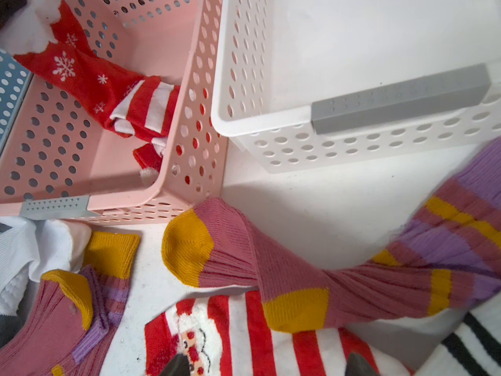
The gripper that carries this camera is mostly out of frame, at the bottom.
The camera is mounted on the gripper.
<question>How far is the Santa-patterned striped sock at pixel column 253, row 342 from the end effector fingertips in centimetres? Leave out the unit.</question>
<answer>9.7</answer>
